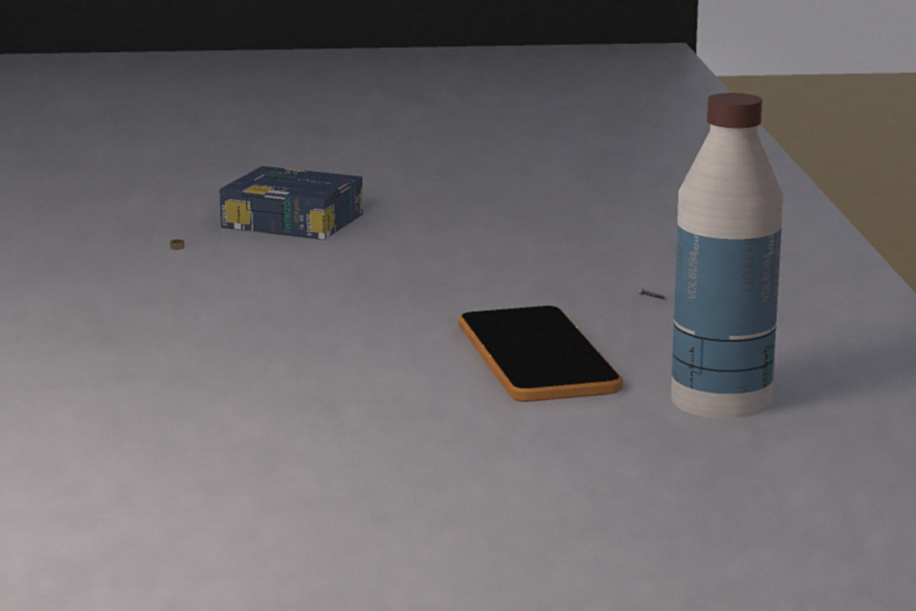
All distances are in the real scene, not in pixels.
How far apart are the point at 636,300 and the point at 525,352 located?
0.478 ft

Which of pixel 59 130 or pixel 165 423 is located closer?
pixel 165 423

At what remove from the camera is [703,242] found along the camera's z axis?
3.649ft

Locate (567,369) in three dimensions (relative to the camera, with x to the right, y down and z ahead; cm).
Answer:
(6.5, 3.8, 119.1)

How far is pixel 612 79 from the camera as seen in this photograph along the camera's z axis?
196.7 centimetres

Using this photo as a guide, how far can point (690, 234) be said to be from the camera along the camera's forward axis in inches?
44.00

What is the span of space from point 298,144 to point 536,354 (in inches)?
22.46

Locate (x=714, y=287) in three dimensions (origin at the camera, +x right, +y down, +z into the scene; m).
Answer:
(0.143, -0.010, 1.117)

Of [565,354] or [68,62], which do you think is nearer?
[565,354]

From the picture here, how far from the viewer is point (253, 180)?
1.502m

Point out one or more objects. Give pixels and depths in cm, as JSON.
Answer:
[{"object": "bottle", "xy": [727, 268], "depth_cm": 111.2}]

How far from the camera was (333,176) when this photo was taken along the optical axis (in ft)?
4.970

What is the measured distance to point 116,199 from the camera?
1568mm

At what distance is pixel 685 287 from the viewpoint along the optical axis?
1.130 metres

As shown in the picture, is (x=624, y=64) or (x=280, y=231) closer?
(x=280, y=231)

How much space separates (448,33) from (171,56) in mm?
291

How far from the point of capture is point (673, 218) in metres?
1.518

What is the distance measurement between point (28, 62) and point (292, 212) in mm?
682
